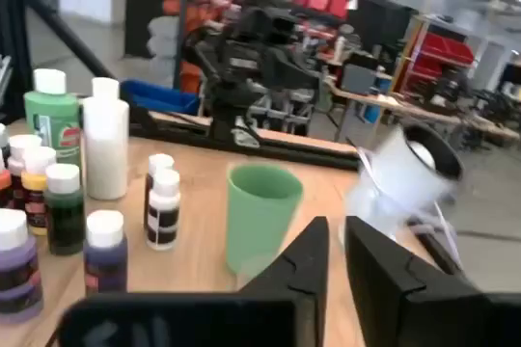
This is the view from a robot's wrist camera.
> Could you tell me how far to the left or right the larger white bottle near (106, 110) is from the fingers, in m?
left: 0.254
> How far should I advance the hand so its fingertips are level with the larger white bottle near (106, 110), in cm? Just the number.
29.1
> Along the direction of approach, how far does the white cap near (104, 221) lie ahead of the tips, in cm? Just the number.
13.8
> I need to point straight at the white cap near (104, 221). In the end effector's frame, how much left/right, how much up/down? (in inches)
left: 7.1, then down: 2.9
